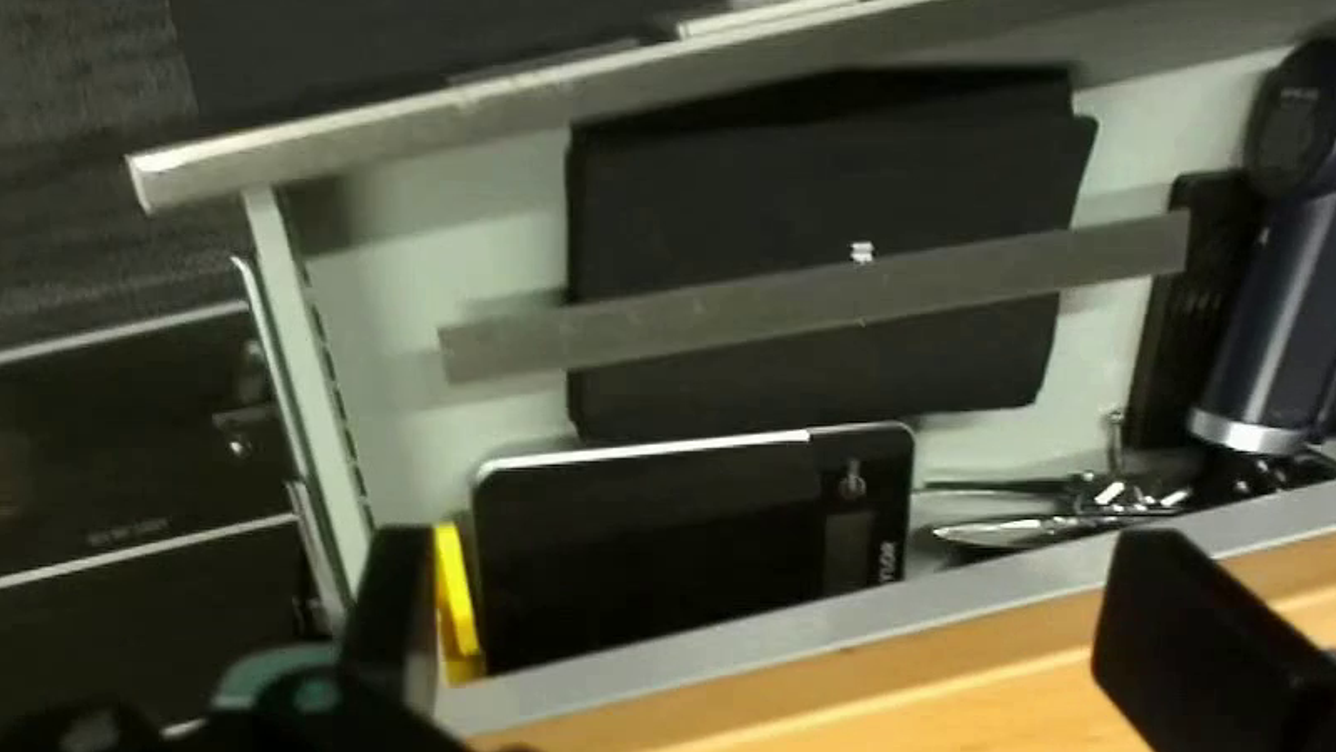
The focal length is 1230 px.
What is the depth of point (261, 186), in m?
0.426
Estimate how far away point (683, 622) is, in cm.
56.4
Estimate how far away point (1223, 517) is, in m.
0.551
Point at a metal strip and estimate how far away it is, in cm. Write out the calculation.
Location: (847, 294)
Edges: (442, 359), (1184, 240)
Apparent size = √((1184 − 442)² + (359 − 240)²) = 751 px
True size ≈ 31.5 cm
Depth = focal length × true size ÷ apparent size = 1230 × 31.5 ÷ 751 = 51.6 cm
